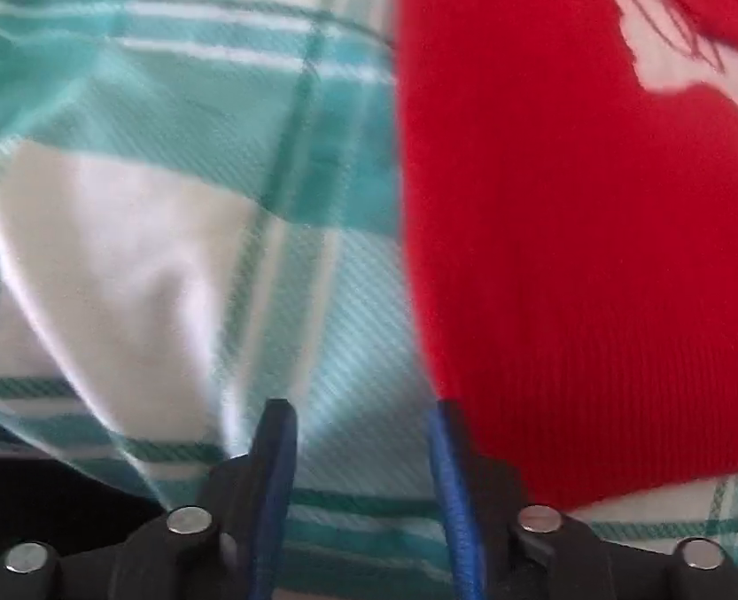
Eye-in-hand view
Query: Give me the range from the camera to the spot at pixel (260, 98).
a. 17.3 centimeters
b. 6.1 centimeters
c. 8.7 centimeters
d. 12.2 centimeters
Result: a
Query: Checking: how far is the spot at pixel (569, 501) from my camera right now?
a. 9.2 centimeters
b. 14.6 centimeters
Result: b
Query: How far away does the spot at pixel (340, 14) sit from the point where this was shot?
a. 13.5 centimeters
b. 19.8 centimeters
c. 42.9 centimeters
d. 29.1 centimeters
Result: b
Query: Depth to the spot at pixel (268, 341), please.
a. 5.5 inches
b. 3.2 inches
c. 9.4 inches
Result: a
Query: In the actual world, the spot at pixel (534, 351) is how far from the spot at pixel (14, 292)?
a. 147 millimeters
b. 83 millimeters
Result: a
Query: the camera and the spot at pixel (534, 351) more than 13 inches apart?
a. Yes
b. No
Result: b
